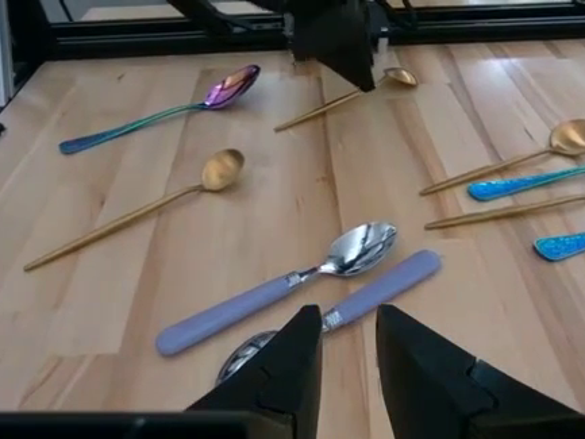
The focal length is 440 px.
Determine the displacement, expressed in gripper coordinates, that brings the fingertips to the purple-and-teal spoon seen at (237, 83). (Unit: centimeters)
8.8 left, 5.4 up, 37.7 forward
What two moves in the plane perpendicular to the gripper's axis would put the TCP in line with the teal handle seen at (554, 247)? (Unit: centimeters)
15.7 right, 5.2 down
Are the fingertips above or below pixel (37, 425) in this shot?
above
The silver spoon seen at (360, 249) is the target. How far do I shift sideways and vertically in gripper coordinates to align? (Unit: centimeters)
2.0 right, 4.7 down
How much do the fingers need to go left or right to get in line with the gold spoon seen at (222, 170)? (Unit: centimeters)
8.4 left
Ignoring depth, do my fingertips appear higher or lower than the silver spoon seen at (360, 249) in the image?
lower
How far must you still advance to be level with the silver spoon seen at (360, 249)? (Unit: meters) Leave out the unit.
0.172
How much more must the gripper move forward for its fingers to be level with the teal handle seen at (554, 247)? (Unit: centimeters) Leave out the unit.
18.8
